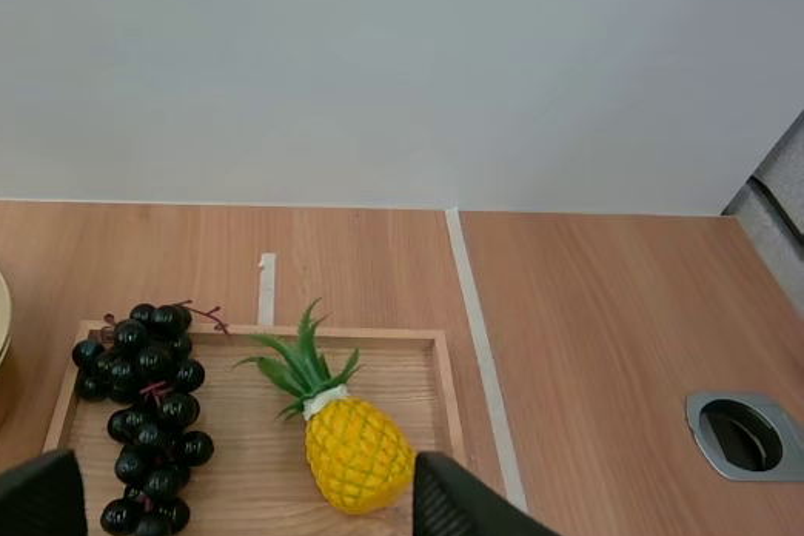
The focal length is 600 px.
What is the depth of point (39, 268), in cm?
48.5
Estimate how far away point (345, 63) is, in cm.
42.8
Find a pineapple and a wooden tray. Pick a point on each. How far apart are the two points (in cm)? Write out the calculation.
Pineapple: pixel (361, 456), depth ≈ 32.8 cm
Wooden tray: pixel (261, 513), depth ≈ 36.4 cm
Difference across the image ≈ 7.2 cm
Depth difference = 36.4 − 32.8 = 3.6 cm
Total distance = √(difference across the image² + depth difference²) = √(7.2² + 3.6²) = 8.0 cm
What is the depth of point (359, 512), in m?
0.338
